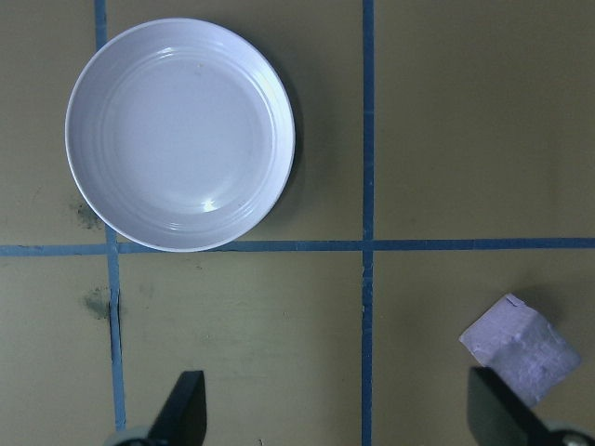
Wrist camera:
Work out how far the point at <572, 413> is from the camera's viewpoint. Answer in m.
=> 0.408 meters.
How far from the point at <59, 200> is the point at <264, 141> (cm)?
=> 20.0 centimeters.
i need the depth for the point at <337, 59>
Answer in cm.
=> 38.3 centimeters.
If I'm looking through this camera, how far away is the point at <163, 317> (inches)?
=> 16.1 inches.
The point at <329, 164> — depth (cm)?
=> 39.1 centimeters.
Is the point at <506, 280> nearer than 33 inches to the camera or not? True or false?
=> True.
